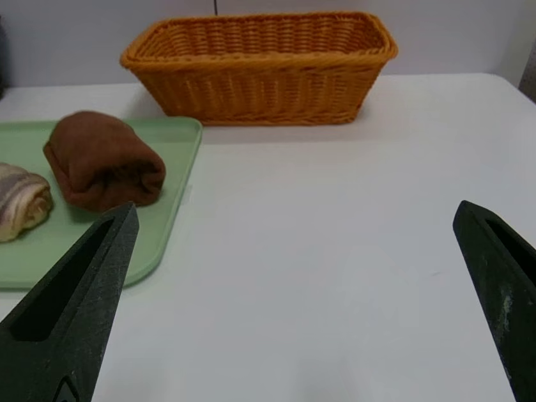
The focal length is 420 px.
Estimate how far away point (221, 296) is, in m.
0.29
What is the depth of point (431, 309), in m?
0.27
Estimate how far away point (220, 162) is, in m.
0.43
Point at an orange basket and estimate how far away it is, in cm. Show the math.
Location: (257, 69)
Endpoints: (130, 70), (382, 67)
Size in the image = √((382 - 130)² + (70 - 67)²) = 252 px
True size ≈ 25.6 cm
Depth = focal length · true size / size in the image = 420 · 25.6 / 252 = 42.7 cm
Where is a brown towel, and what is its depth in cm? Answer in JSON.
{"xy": [106, 165], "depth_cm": 32.3}
